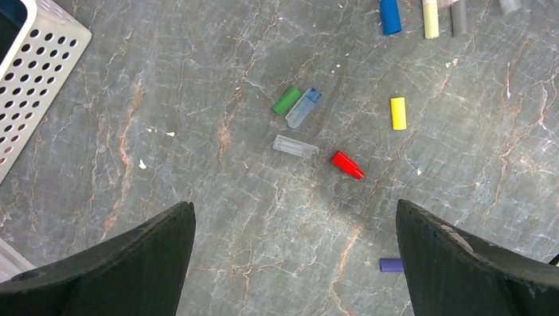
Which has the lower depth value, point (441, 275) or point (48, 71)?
point (441, 275)
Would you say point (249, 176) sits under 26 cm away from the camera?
Nope.
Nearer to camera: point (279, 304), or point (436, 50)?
point (436, 50)
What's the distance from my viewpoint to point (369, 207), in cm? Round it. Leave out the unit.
35
